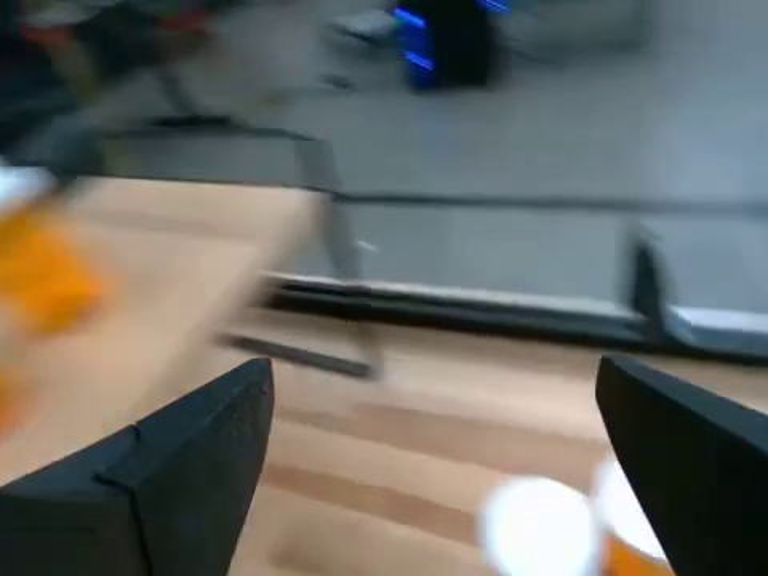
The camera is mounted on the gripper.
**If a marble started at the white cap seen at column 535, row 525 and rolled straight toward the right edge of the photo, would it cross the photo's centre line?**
No.

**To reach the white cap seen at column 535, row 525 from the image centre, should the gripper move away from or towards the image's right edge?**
Towards.

